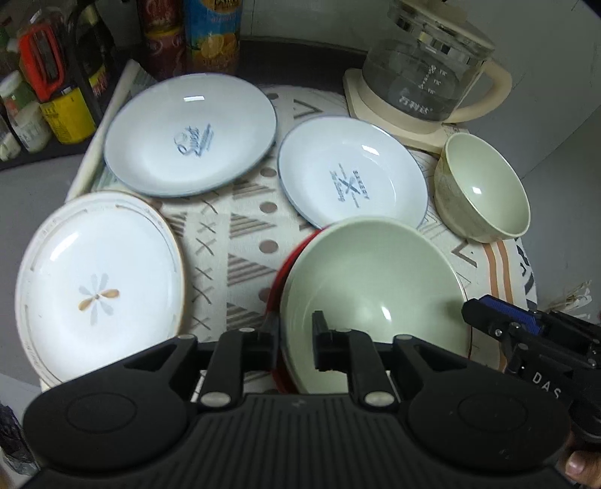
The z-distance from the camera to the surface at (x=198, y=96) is 0.309 meters.
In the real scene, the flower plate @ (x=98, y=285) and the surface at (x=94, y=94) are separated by 0.206 meters, point to point.
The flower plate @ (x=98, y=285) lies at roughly 0.220 meters from the camera.
